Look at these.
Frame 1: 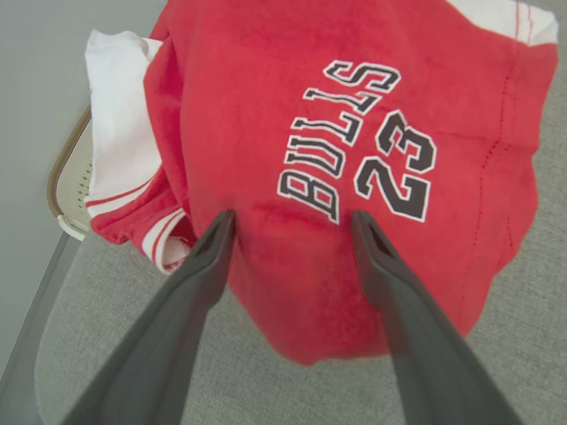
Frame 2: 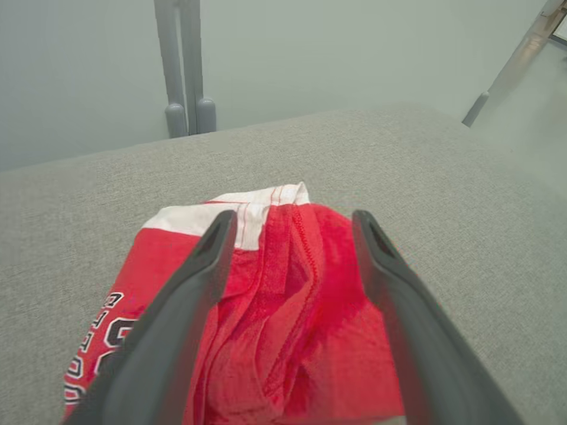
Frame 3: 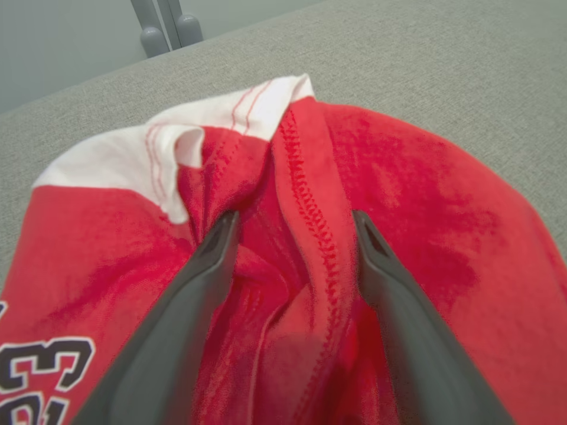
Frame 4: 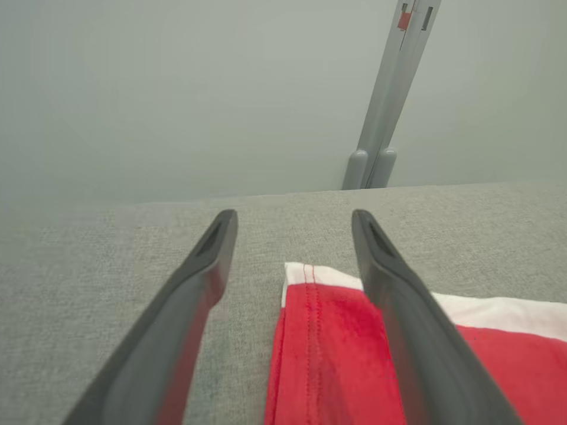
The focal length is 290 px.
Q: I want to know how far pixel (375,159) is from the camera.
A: 617 mm
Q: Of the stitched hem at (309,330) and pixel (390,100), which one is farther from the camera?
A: Pixel (390,100)
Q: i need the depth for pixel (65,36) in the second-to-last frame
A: 421 mm
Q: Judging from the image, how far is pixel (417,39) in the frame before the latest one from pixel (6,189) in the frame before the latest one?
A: 336 mm
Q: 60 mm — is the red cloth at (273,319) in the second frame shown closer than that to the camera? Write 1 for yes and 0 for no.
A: 0
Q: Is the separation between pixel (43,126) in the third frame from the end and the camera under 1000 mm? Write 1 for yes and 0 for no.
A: 1
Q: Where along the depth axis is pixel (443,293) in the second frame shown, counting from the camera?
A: 254 mm
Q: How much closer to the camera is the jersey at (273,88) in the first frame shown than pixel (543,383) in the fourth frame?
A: 43 mm
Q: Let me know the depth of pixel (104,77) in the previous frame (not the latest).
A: 241 mm
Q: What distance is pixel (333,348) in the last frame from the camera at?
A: 148 mm
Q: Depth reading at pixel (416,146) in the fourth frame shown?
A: 617 mm
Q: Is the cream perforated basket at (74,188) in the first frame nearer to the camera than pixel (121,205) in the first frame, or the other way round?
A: Pixel (121,205) in the first frame
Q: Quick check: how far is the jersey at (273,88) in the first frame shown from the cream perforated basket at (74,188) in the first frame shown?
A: 503 mm
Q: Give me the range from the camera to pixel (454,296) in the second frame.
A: 255 mm
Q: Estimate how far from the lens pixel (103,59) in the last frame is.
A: 394 mm
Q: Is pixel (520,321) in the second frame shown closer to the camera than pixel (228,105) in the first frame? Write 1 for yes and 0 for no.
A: 0
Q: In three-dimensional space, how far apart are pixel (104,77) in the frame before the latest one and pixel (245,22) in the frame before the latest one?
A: 425 mm
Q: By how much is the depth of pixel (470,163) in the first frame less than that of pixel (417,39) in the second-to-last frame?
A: 145 mm
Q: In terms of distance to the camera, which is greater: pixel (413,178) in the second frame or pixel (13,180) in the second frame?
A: Pixel (413,178) in the second frame
